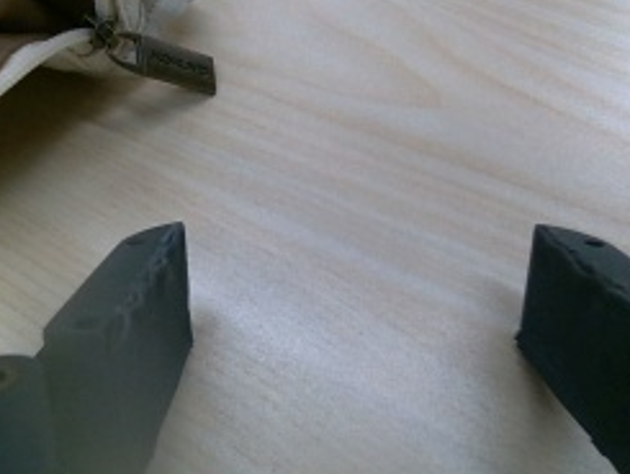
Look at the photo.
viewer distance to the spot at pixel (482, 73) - 5.8 inches
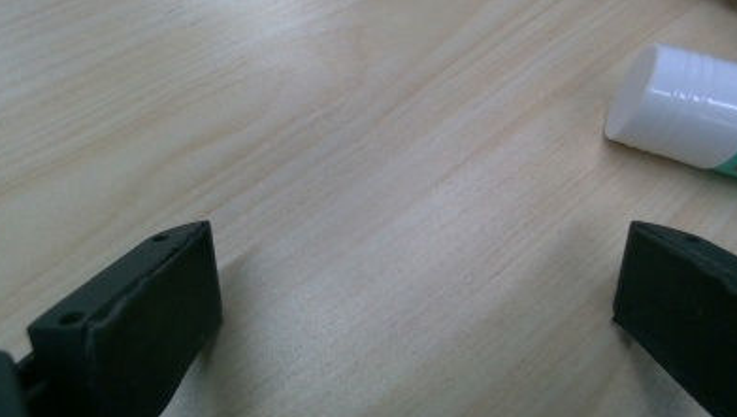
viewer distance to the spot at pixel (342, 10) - 5.7 inches
